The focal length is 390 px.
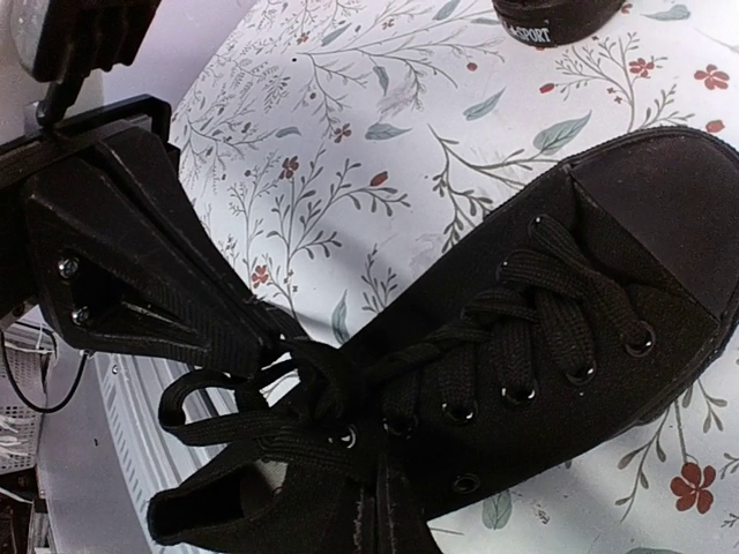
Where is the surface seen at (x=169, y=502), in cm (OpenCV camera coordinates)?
(-7.7, 8.7, 11.9)

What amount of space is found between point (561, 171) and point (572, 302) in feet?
0.164

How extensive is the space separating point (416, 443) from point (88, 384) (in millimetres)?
456

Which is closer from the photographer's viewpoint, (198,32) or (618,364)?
(618,364)

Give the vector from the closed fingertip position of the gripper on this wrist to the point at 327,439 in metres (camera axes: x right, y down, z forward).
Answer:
(-0.013, -0.010, 0.002)

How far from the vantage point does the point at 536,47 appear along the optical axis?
6.85 inches

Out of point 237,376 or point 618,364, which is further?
point 237,376

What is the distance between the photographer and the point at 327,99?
261 millimetres

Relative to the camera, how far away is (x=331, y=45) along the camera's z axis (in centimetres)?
28.6

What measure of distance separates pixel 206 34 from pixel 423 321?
0.608 m

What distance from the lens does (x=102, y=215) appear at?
8.4 cm

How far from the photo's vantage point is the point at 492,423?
0.303 feet

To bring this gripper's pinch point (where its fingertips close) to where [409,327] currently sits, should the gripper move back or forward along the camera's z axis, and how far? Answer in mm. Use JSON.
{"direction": "forward", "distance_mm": 38}

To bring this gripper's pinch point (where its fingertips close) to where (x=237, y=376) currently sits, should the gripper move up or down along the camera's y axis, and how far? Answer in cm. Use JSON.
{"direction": "up", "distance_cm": 2.3}

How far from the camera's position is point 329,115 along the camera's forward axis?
253mm

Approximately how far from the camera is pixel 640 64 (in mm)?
138

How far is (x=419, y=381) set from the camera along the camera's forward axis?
0.099 metres

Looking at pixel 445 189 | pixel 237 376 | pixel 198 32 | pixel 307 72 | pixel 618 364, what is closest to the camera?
pixel 618 364

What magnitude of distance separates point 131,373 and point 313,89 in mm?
295

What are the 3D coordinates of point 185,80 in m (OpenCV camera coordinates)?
(-0.294, -0.308, 0.523)

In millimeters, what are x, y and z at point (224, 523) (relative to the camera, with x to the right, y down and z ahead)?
(-52, 88, 114)

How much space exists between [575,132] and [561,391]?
12.0cm

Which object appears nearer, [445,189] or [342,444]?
[342,444]

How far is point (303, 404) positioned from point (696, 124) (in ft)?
0.604

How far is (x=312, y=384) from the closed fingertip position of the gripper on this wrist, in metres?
0.030

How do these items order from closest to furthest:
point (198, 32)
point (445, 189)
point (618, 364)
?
point (618, 364)
point (445, 189)
point (198, 32)

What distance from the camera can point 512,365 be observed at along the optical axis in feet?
0.296
